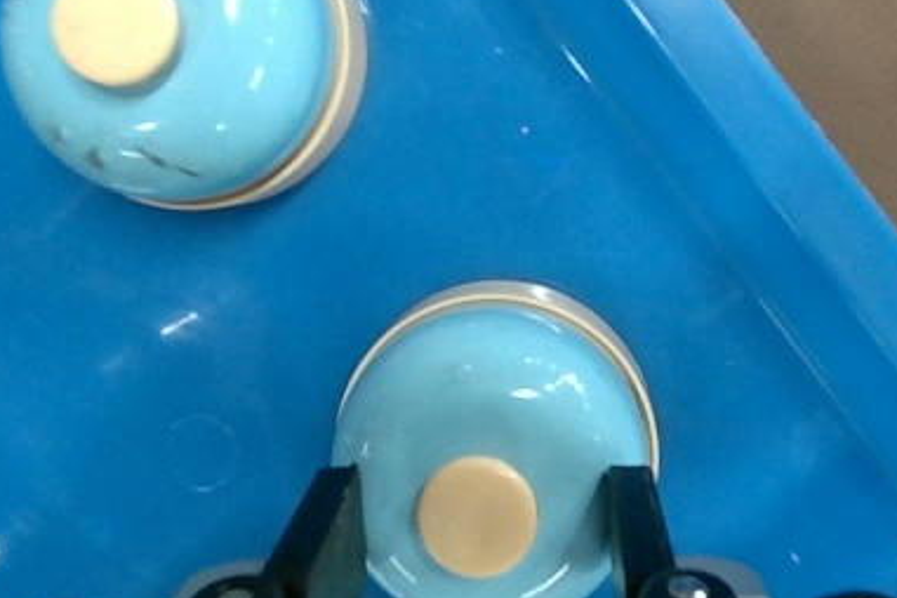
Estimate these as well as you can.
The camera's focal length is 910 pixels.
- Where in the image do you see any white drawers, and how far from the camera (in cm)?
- Not visible.
